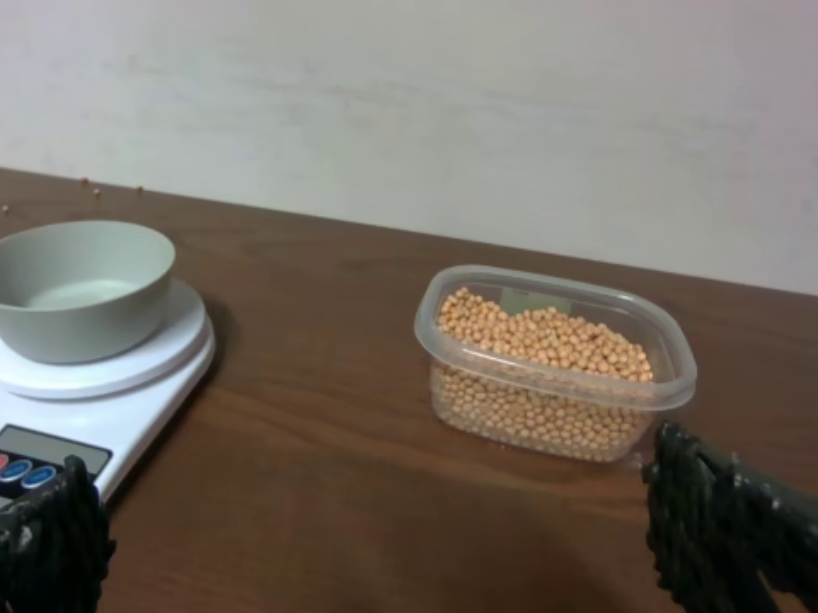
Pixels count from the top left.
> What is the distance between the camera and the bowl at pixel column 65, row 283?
Close to 15.2 inches.
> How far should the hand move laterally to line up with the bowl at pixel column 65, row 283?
For the bowl at pixel column 65, row 283: 8.1 inches to the left.
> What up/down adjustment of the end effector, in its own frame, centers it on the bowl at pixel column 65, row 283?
In gripper coordinates, the vertical correction needed to align with the bowl at pixel column 65, row 283 is 3.0 inches down.
